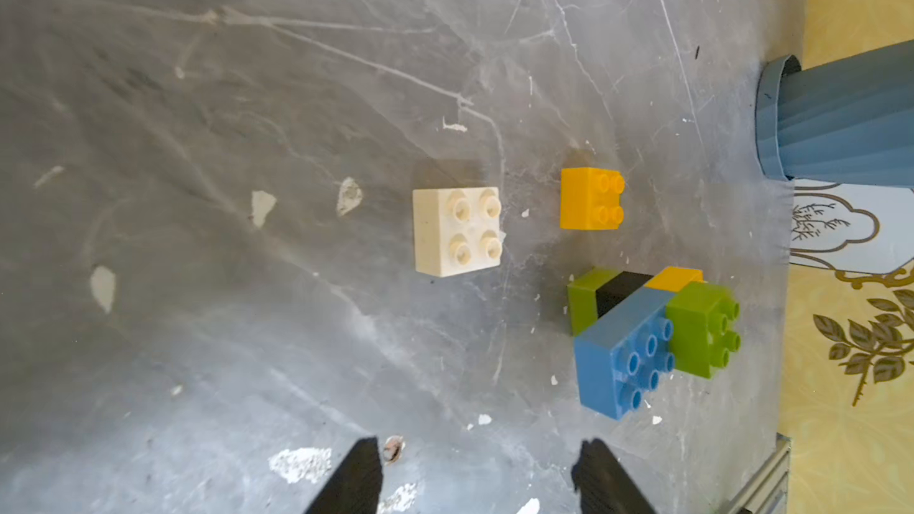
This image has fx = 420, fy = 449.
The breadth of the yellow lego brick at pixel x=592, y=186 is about 33 mm.
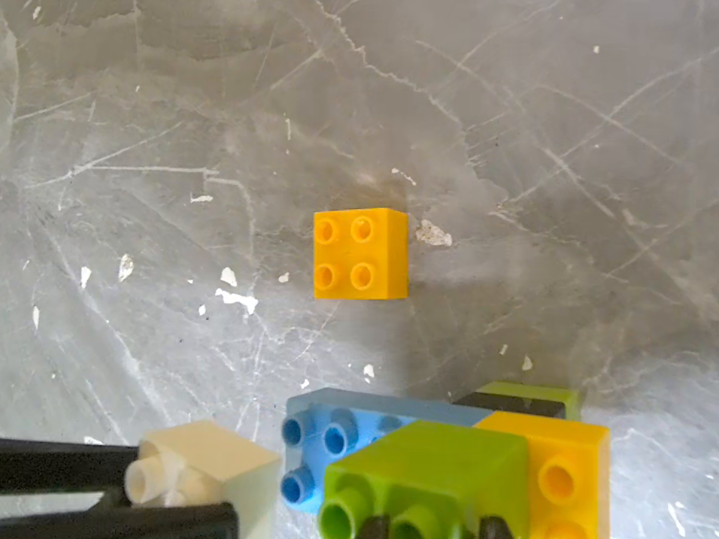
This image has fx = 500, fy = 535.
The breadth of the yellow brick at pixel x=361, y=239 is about 32 mm.
